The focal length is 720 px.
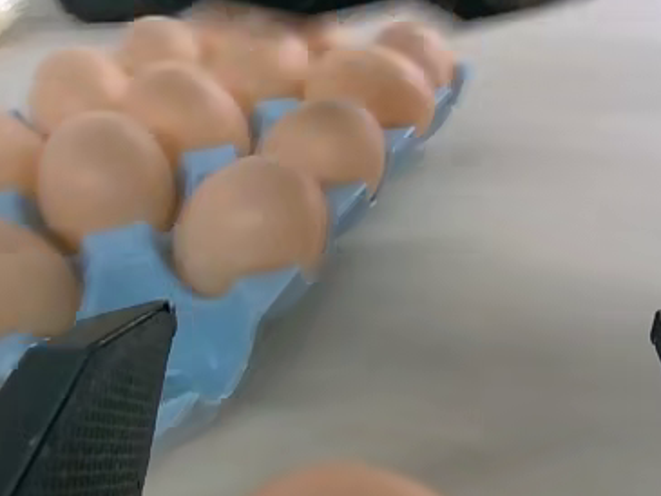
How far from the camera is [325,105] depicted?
0.222 meters

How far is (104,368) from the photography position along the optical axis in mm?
78

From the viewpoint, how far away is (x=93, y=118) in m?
0.206

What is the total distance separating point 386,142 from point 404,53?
0.044 metres

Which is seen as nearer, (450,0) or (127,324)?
(127,324)

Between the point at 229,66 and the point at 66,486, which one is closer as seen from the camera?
the point at 66,486

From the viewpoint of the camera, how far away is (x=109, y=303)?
179mm

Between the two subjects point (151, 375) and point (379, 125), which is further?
point (379, 125)

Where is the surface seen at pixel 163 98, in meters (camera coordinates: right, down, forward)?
(-0.049, -0.044, 0.218)

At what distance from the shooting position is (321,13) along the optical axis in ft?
0.488

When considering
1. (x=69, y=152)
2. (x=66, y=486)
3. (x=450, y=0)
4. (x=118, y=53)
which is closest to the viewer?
(x=66, y=486)

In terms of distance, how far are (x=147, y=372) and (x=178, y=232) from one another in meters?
0.102

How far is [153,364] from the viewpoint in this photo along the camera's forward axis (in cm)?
9.5

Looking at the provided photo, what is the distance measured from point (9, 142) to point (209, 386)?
0.112m

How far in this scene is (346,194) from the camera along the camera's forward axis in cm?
21.3

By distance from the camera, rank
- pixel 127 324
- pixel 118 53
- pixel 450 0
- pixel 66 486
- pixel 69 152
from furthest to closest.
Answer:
pixel 118 53
pixel 69 152
pixel 450 0
pixel 127 324
pixel 66 486

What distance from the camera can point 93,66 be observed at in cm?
23.9

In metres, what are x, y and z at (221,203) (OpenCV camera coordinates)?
(-0.027, -0.011, 0.184)

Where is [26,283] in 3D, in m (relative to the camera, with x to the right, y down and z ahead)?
(-0.073, 0.009, 0.176)

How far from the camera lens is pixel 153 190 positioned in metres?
0.205

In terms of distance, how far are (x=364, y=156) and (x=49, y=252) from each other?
93mm

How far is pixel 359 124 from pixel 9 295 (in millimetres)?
109

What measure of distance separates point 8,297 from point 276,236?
0.065 meters
